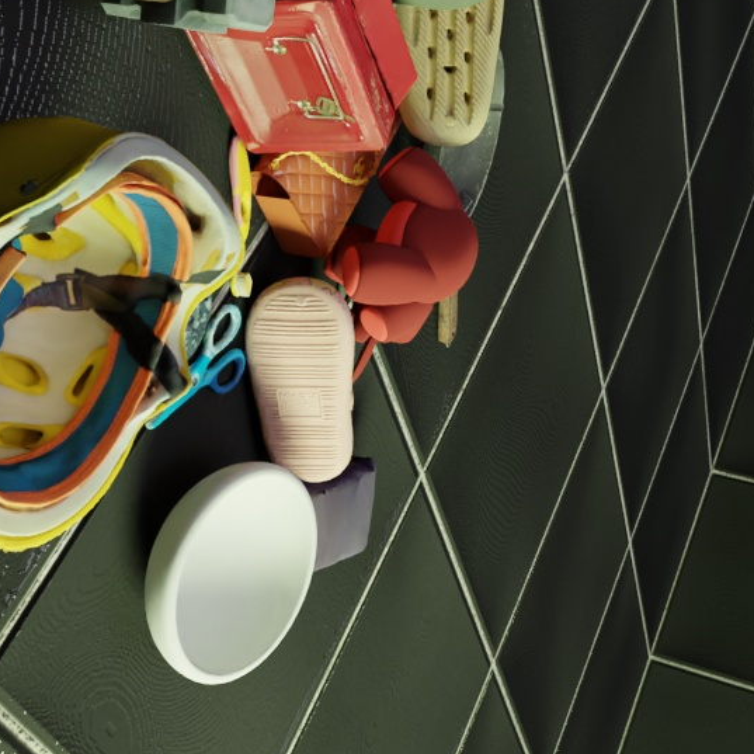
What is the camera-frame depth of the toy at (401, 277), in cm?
115.8
